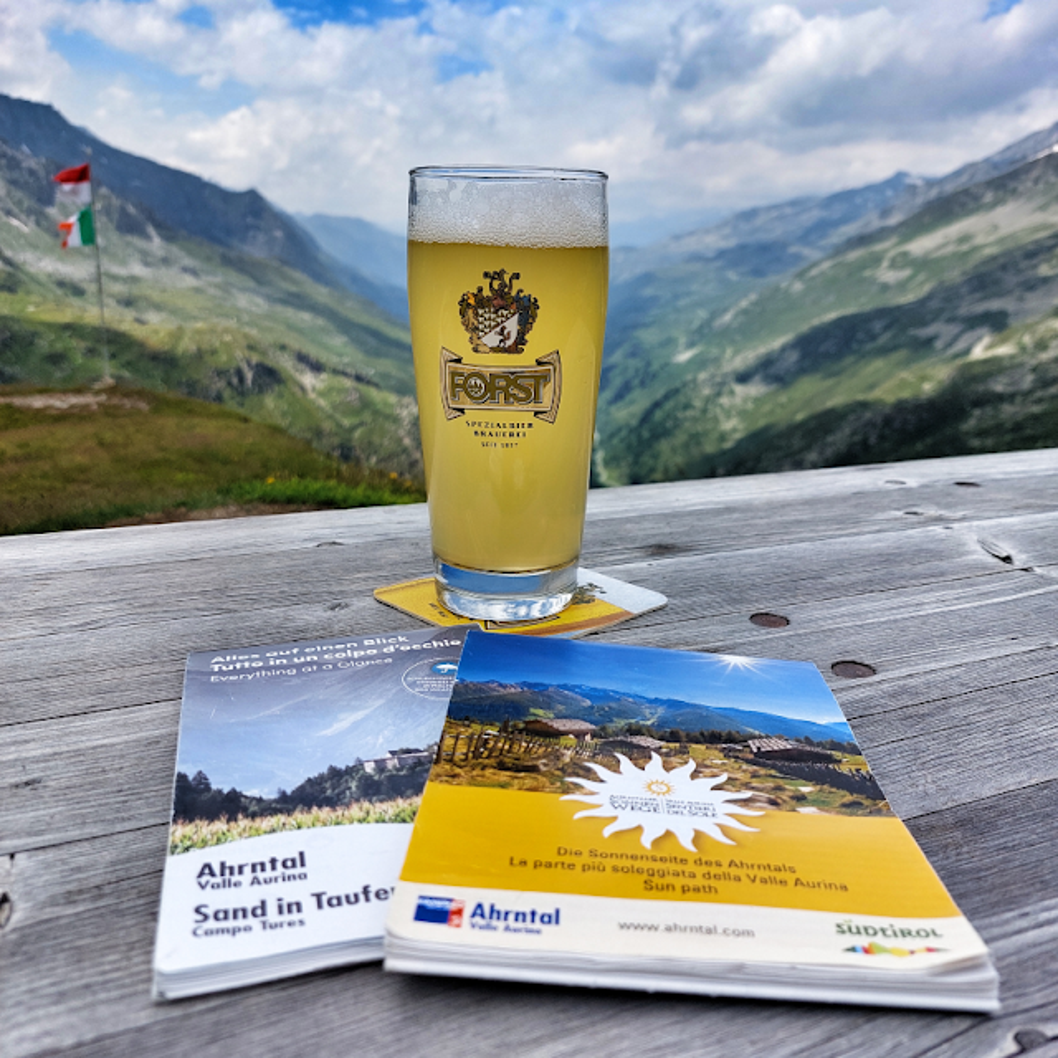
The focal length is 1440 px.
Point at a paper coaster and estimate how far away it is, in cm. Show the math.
Pixel: (564, 625)
Edge pixels: (376, 595), (660, 605)
Apparent size = √((660 − 376)² + (605 − 595)²) = 284 px
True size ≈ 9.6 cm
Depth = focal length × true size / apparent size = 1440 × 9.6 / 284 = 48.7 cm
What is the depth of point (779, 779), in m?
0.35
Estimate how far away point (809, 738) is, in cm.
37.3
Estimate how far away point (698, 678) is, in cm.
40.6
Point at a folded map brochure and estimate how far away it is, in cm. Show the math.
Pixel: (668, 837)
Edge pixels: (430, 777), (981, 941)
Apparent size = √((981 − 430)² + (941 − 777)²) = 575 px
True size ≈ 12.9 cm
Depth = focal length × true size / apparent size = 1440 × 12.9 / 575 = 32.3 cm
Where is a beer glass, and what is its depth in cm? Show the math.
Pixel: (508, 377)
Edge pixels: (505, 619), (508, 169)
Apparent size = √((508 − 505)² + (619 − 169)²) = 450 px
True size ≈ 13.7 cm
Depth = focal length × true size / apparent size = 1440 × 13.7 / 450 = 43.8 cm
